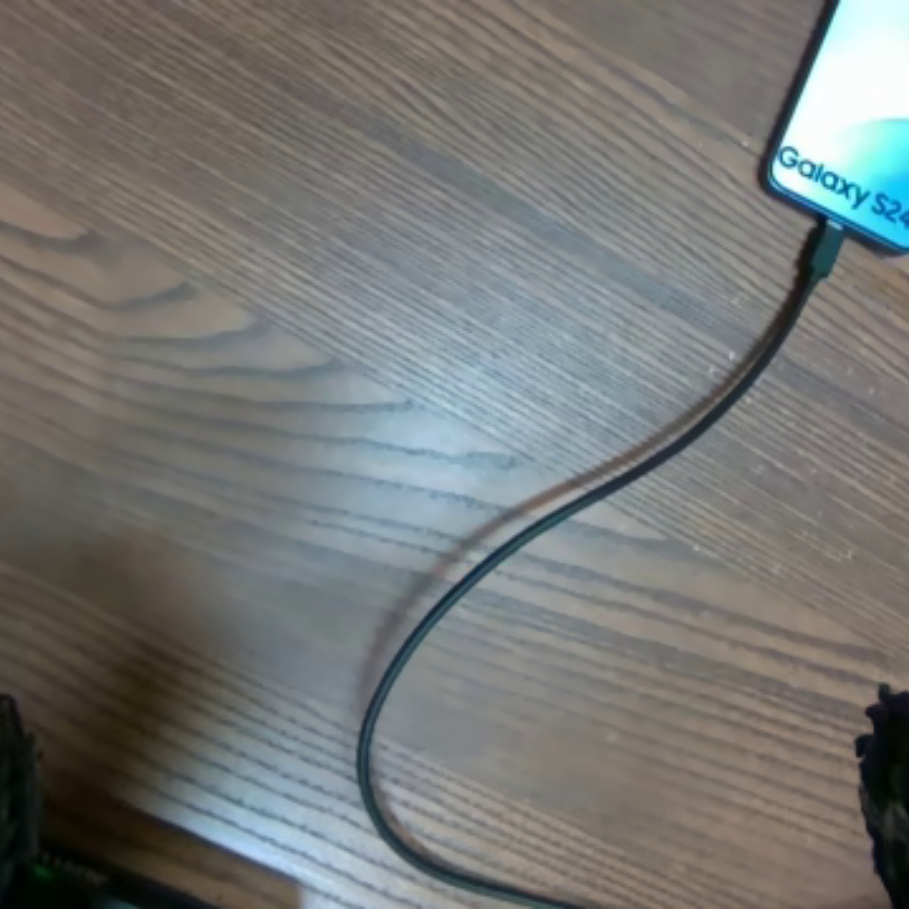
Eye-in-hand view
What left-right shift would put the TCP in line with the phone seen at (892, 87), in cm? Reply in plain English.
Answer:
I need to move sideways to line up with the phone seen at (892, 87), and the move is 19.3 centimeters right.
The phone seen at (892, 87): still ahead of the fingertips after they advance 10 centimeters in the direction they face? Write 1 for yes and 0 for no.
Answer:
1
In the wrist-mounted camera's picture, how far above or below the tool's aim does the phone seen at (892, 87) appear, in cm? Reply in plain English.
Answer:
In the gripper's frame, the phone seen at (892, 87) sits relative to its pointing line, up or down, at 6.1 centimeters up.
